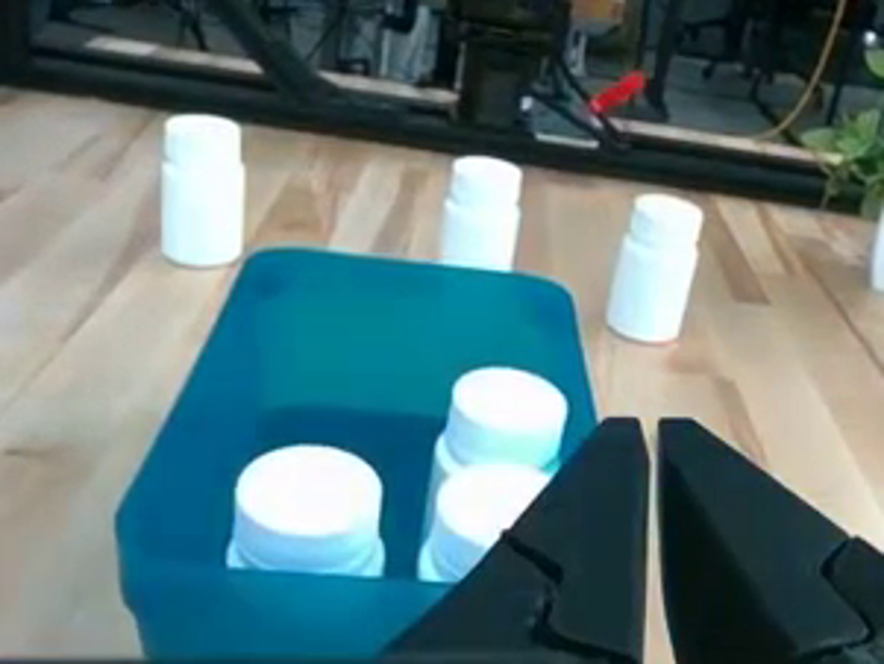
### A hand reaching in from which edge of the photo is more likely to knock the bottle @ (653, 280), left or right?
right

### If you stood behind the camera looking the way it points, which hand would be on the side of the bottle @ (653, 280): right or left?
right

